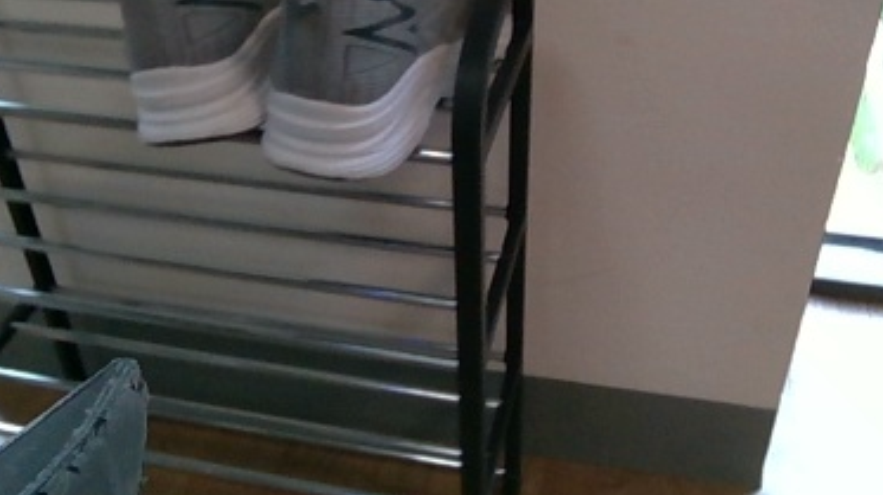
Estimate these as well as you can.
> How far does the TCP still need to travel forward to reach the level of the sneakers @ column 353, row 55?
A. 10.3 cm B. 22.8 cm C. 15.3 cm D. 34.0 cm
D
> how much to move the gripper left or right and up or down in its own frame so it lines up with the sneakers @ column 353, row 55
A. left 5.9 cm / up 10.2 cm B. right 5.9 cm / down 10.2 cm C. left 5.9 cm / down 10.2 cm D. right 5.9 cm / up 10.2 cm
C
